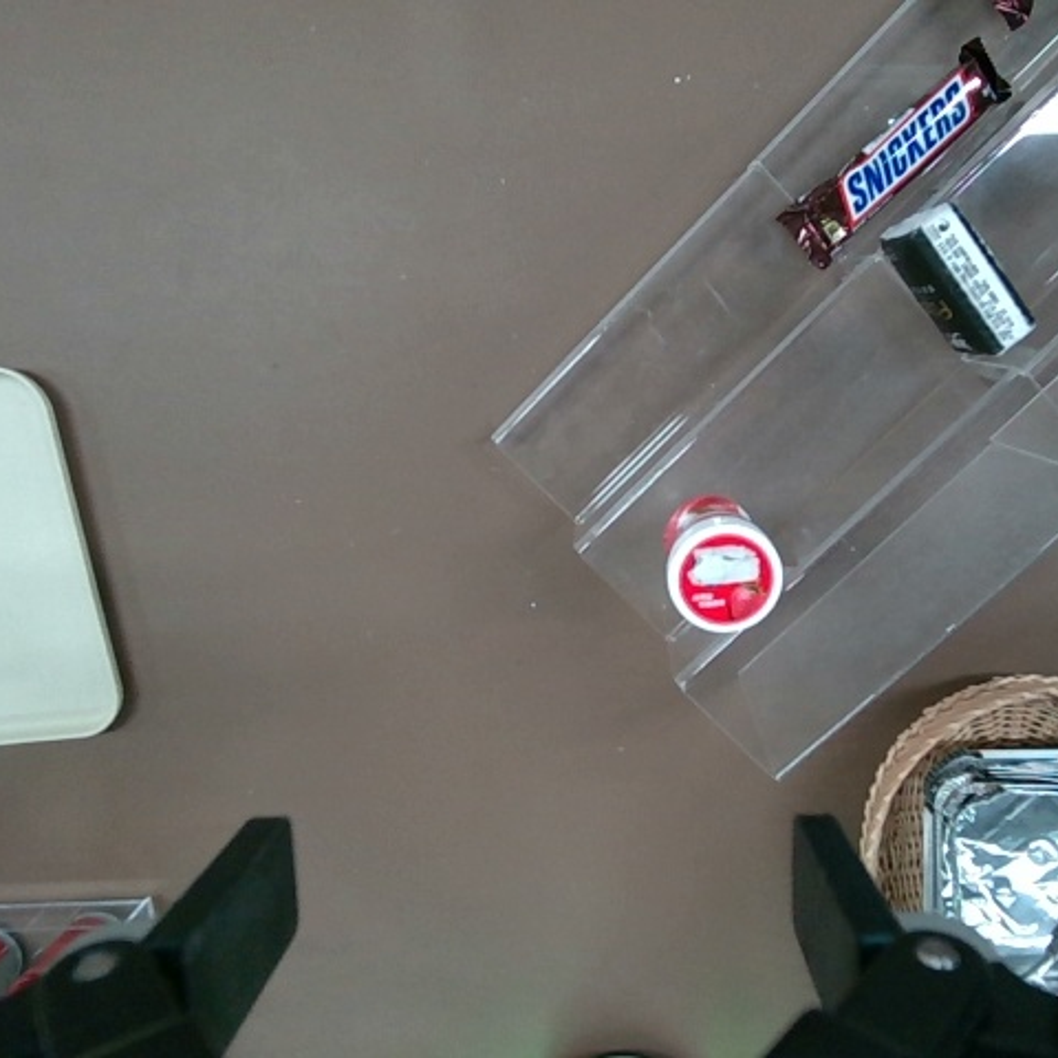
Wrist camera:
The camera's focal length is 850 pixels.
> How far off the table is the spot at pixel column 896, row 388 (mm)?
About 81 mm
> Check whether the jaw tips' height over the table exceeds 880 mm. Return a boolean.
False
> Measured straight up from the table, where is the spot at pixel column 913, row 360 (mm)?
About 82 mm
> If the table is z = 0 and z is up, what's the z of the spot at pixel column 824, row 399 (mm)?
About 83 mm
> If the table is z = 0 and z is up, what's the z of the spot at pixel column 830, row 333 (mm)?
About 84 mm
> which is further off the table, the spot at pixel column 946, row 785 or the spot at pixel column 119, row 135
The spot at pixel column 946, row 785
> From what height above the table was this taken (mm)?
About 563 mm
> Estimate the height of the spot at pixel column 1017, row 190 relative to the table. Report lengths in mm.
About 28 mm
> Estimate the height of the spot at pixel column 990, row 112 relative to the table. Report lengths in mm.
About 28 mm
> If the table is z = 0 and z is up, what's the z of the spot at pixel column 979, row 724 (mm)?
About 24 mm
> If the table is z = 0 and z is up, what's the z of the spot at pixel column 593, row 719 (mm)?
About 0 mm
